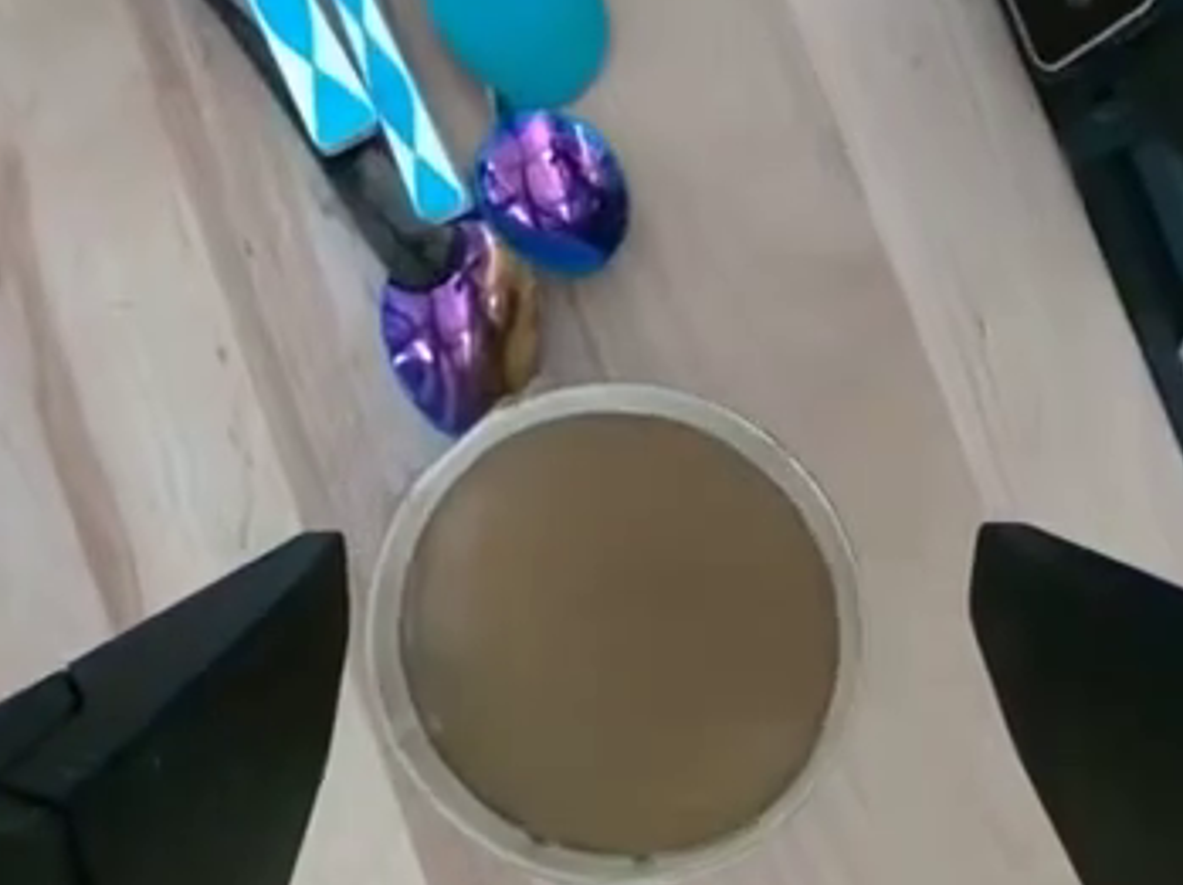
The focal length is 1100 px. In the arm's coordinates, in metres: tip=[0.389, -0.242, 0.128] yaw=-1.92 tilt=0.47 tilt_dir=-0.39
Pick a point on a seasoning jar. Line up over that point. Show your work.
Seasoning jar: at (615, 622)
Going straight down, the gripper lands at: (641, 555)
Offset right in the image ≈ -0.003 m
Offset up in the image ≈ -0.007 m
Image right, in the arm's axes = (cos(yaw), sin(yaw)) = (cos(-1.92), sin(-1.92)) = (-0.342, -0.940)
Image up, in the arm's axes = (-sin(yaw), cos(yaw)) = (0.940, -0.342)
Move = offset right × image right + offset up × image up = -0.003 × (-0.342, -0.940) + (-0.007) × (0.940, -0.342) = (-0.006, 0.005) m
New position = tip + move = (0.389, -0.242) + (-0.006, 0.005) = (0.383, -0.237) m
Length of the move = √((-0.006)² + 0.005²) = 0.008 m
Lined up before moving (within 0.02 m)? 0.008 < 0.02, so yes
